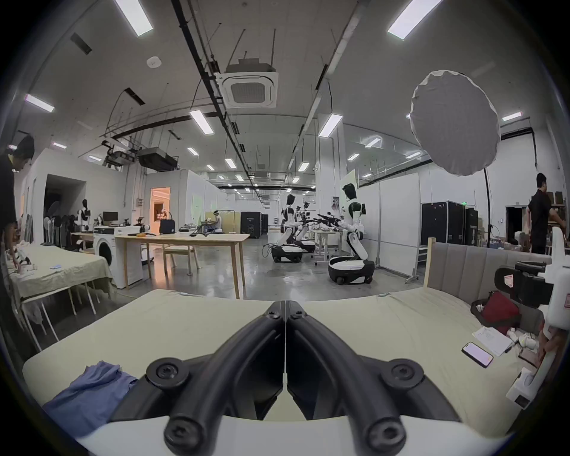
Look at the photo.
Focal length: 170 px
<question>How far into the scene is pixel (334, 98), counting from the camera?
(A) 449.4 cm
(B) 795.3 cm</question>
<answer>A</answer>
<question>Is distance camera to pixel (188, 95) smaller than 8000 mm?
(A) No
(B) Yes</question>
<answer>B</answer>
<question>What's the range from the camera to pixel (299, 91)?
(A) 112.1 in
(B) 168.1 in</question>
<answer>B</answer>
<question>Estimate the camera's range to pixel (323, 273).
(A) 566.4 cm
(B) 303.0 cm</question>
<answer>B</answer>
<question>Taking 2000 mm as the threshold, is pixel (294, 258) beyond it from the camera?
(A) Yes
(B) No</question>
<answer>A</answer>
